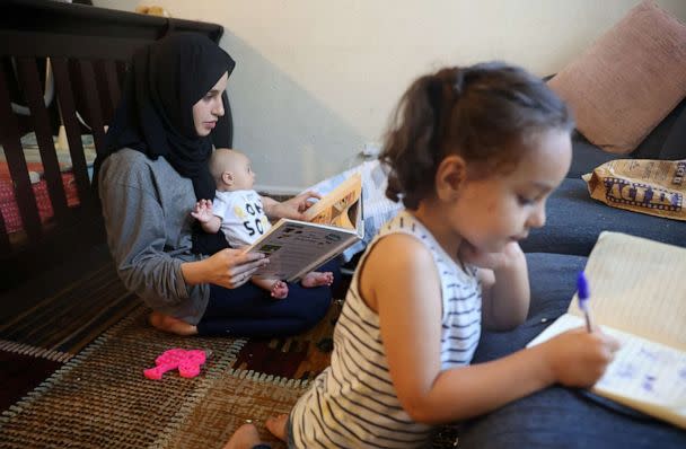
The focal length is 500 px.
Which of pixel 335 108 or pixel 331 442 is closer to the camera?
pixel 331 442

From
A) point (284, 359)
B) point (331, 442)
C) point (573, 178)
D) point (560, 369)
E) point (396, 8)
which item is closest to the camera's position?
point (560, 369)

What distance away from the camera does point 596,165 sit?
70.3 inches

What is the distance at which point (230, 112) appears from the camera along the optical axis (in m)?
2.58

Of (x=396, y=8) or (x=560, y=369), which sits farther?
(x=396, y=8)

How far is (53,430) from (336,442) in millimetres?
724

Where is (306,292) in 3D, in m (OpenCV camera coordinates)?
(-0.11, 0.20, 1.47)

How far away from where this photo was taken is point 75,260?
6.09 feet

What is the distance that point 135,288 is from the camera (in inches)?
50.1

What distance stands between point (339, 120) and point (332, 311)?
1.21 meters

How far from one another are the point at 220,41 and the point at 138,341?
65.1 inches

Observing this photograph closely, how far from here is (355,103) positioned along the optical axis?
2.43 m

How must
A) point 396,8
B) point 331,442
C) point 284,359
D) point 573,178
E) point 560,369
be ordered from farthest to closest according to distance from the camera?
point 396,8 → point 573,178 → point 284,359 → point 331,442 → point 560,369

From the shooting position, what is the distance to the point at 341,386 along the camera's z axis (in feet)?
2.47

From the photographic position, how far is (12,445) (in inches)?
41.7

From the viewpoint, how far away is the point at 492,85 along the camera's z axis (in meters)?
0.60

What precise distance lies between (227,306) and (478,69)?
1.01 metres

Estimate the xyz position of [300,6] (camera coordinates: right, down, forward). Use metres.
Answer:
(-0.20, -1.02, 2.34)

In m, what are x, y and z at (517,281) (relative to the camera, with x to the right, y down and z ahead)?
(0.28, 0.09, 0.80)

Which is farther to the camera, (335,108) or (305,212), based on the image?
(335,108)

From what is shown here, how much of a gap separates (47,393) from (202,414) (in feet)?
1.31

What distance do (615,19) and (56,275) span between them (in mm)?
2360

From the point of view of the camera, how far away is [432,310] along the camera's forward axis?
23.6 inches
